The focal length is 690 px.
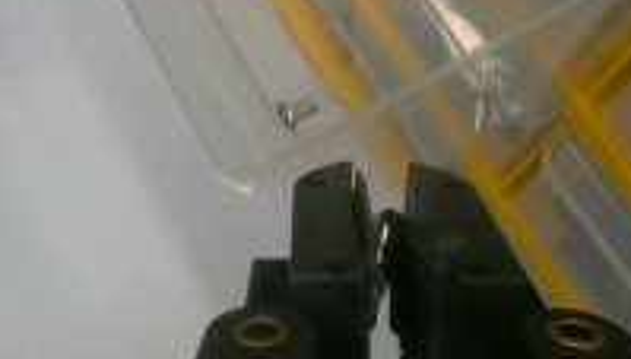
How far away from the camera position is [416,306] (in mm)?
87

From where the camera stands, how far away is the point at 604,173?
0.203m

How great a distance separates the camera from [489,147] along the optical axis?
0.284 metres

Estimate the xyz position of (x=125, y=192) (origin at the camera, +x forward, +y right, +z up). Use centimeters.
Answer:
(41.6, -11.5, -0.8)

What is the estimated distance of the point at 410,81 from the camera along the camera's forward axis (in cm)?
31.3

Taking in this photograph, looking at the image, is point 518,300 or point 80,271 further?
point 80,271

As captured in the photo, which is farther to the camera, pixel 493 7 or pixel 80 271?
pixel 80 271

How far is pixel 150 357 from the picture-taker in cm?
38.7

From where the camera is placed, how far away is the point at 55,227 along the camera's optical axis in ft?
1.344

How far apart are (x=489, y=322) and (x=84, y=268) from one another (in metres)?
0.362

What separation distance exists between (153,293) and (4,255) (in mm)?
93

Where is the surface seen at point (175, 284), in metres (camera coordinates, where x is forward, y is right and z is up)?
(0.399, -0.081, -0.061)

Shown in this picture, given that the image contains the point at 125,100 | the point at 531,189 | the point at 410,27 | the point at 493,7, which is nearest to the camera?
the point at 493,7

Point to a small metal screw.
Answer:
(296, 109)

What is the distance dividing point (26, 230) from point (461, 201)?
37.0 centimetres

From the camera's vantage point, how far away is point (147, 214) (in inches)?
16.20

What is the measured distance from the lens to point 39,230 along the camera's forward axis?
0.409 metres

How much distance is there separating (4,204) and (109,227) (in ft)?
0.218
